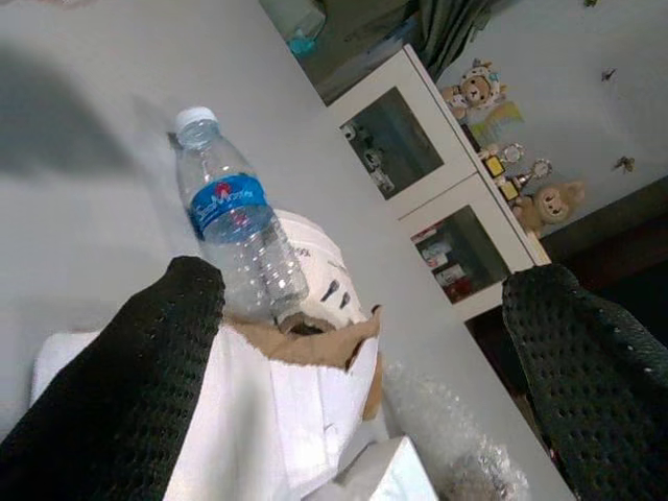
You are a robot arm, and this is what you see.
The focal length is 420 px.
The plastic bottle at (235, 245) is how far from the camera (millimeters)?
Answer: 267mm
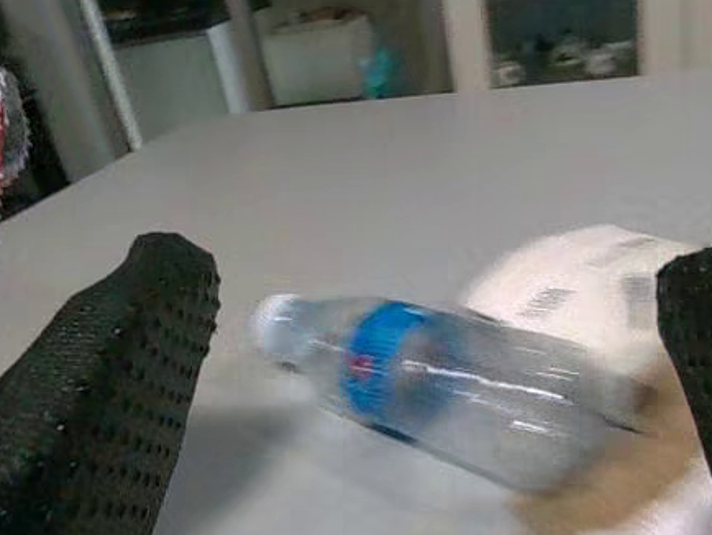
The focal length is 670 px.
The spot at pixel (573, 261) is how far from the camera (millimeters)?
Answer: 298mm
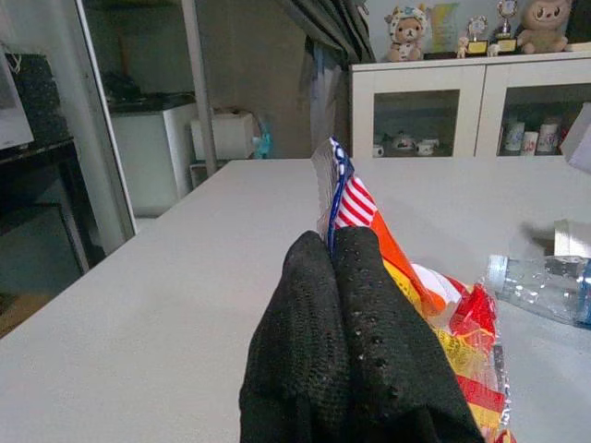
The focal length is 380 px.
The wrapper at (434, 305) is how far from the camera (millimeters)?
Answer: 131mm
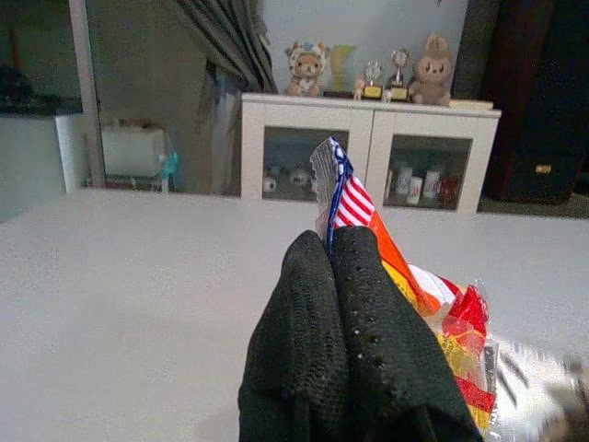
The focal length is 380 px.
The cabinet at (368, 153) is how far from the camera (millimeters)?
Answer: 1040mm
